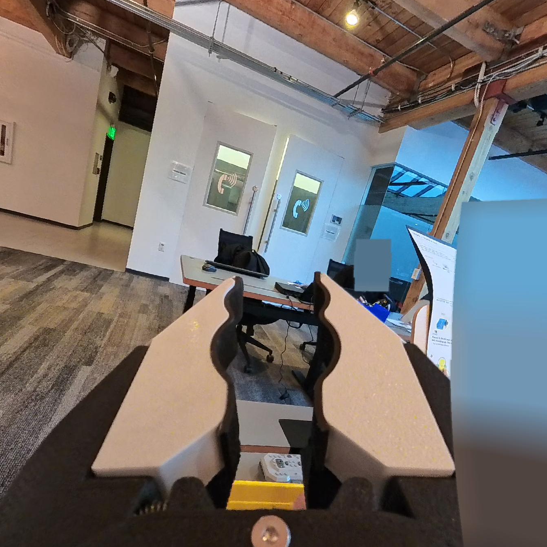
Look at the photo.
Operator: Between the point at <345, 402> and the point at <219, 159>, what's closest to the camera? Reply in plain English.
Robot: It looks like the point at <345, 402> is nearer.
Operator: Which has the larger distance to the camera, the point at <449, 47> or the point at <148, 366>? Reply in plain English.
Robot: I think the point at <449, 47>.
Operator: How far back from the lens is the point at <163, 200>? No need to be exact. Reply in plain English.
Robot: About 4.5 m from the camera.
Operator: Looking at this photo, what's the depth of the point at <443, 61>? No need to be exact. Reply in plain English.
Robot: The point at <443, 61> sits about 4.0 m away.
